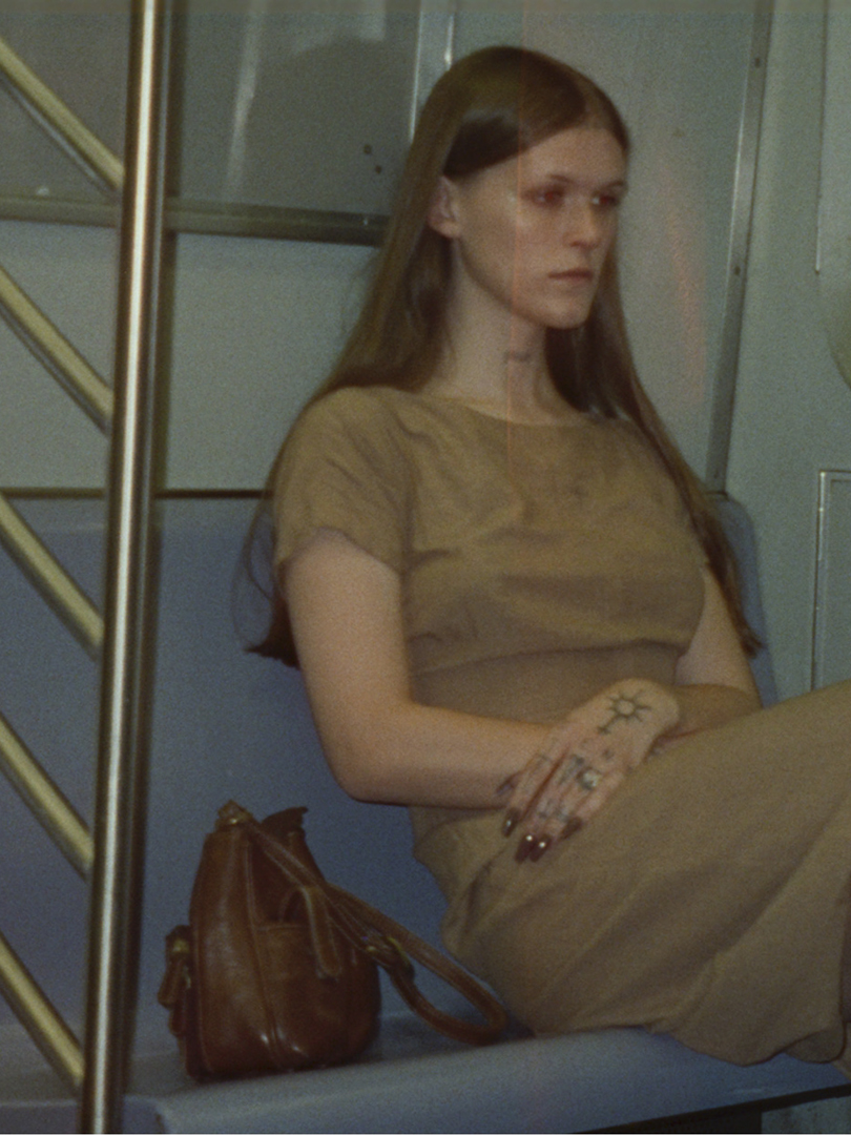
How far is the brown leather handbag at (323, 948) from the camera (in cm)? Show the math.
Edge pixels: (159, 1000), (499, 1003)
Physical span ≈ 24.2 cm
Span in pixels = √((499 − 159)² + (1003 − 1000)²) = 340 px
Focal length ≈ 4130 px
Distance = focal length × physical span ÷ span in pixels = 4130 × 24.2 ÷ 340 = 294.0 cm
